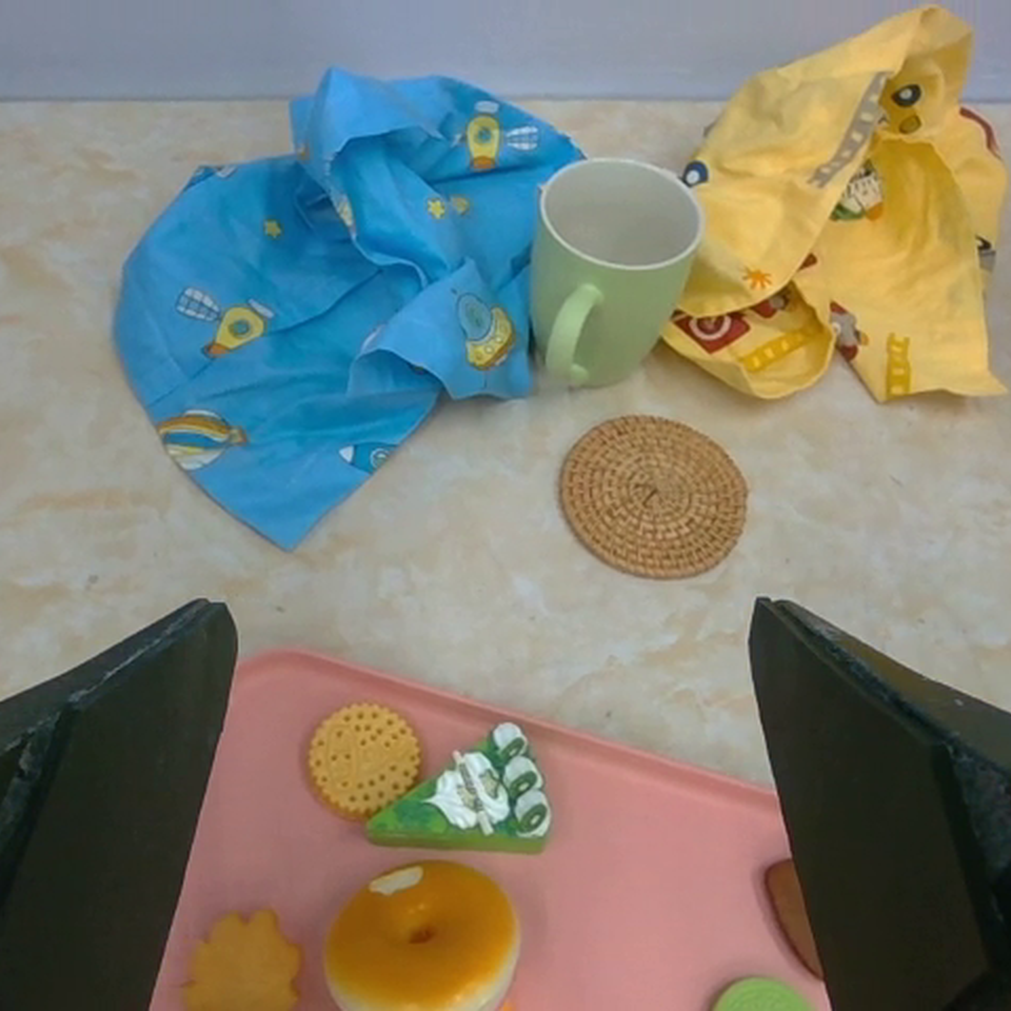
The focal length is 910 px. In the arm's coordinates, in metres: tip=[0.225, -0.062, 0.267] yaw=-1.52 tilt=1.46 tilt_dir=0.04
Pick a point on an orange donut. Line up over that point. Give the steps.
Orange donut: at (426, 938)
Going straight down, the gripper lands at: (444, 893)
Error right in the picture: about -0.006 m
Error up in the picture: about -0.015 m
Picture right, in the arm's axes = (cos(yaw), sin(yaw)) = (cos(-1.52), sin(-1.52)) = (0.051, -0.999)
Picture up, in the arm's axes = (-sin(yaw), cos(yaw)) = (0.999, 0.051)
Move = error right * picture right + error up * picture up = -0.006 * (0.051, -0.999) + (-0.015) * (0.999, 0.051) = (-0.015, 0.005) m
Target = tip + move = (0.225, -0.062) + (-0.015, 0.005) = (0.210, -0.057) m
Distance to move = sqrt((-0.015)^2 + 0.005^2) = 0.016 m
Lined up before moving (within 0.02 m)? 0.016 < 0.02, so yes
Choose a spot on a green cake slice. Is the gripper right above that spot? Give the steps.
Green cake slice: at (477, 809)
Going straight down, the gripper lands at: (444, 893)
Error right in the picture: about 0.012 m
Error up in the picture: about 0.030 m
Picture right, in the arm's axes = (cos(yaw), sin(yaw)) = (cos(-1.52), sin(-1.52)) = (0.051, -0.999)
Picture up, in the arm's axes = (-sin(yaw), cos(yaw)) = (0.999, 0.051)
Move = error right * picture right + error up * picture up = 0.012 * (0.051, -0.999) + 0.030 * (0.999, 0.051) = (0.031, -0.010) m
Target = tip + move = (0.225, -0.062) + (0.031, -0.010) = (0.256, -0.072) m
Distance to move = sqrt(0.031^2 + (-0.010)^2) = 0.033 m
Lined up (within 0.02 m)? 0.033 >= 0.02, so no
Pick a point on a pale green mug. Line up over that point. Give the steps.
Pale green mug: at (620, 215)
Going straight down, the gripper lands at: (444, 893)
Error right in the picture: about 0.082 m
Error up in the picture: about 0.326 m
Picture right, in the arm's axes = (cos(yaw), sin(yaw)) = (cos(-1.52), sin(-1.52)) = (0.051, -0.999)
Picture up, in the arm's axes = (-sin(yaw), cos(yaw)) = (0.999, 0.051)
Move = error right * picture right + error up * picture up = 0.082 * (0.051, -0.999) + 0.326 * (0.999, 0.051) = (0.330, -0.065) m
Target = tip + move = (0.225, -0.062) + (0.330, -0.065) = (0.555, -0.127) m
Distance to move = sqrt(0.330^2 + (-0.065)^2) = 0.336 m
Lined up before moving (within 0.02 m)? 0.336 >= 0.02, so no
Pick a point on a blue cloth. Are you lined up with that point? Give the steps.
Blue cloth: at (321, 306)
Going straight down, the gripper lands at: (444, 893)
Error right in the picture: about -0.077 m
Error up in the picture: about 0.309 m
Picture right, in the arm's axes = (cos(yaw), sin(yaw)) = (cos(-1.52), sin(-1.52)) = (0.051, -0.999)
Picture up, in the arm's axes = (-sin(yaw), cos(yaw)) = (0.999, 0.051)
Move = error right * picture right + error up * picture up = -0.077 * (0.051, -0.999) + 0.309 * (0.999, 0.051) = (0.305, 0.093) m
Target = tip + move = (0.225, -0.062) + (0.305, 0.093) = (0.530, 0.031) m
Distance to move = sqrt(0.305^2 + 0.093^2) = 0.319 m
Lined up (within 0.02 m)? 0.319 >= 0.02, so no
